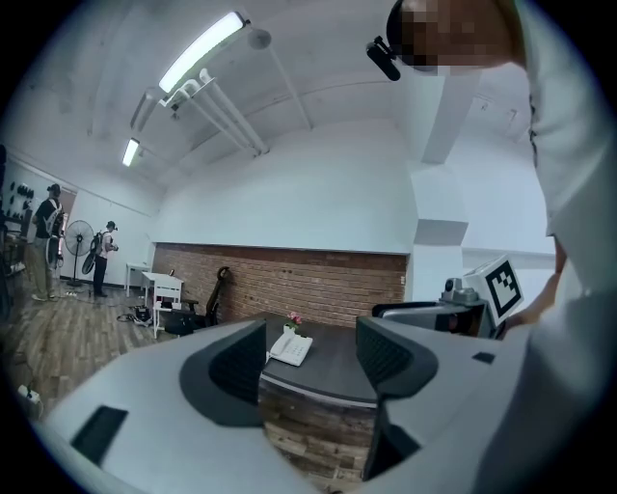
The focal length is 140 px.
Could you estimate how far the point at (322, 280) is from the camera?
Approx. 51.6 inches
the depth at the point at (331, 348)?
Approx. 29.9 inches
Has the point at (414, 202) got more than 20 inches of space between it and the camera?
Yes
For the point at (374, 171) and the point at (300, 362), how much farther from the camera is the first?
Approx. 25.1 inches
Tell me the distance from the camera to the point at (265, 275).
Approx. 59.8 inches
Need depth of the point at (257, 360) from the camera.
Approx. 2.8 inches
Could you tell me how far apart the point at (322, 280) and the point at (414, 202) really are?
Approx. 38.8 inches
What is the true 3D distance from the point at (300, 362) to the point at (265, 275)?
Approx. 41.9 inches
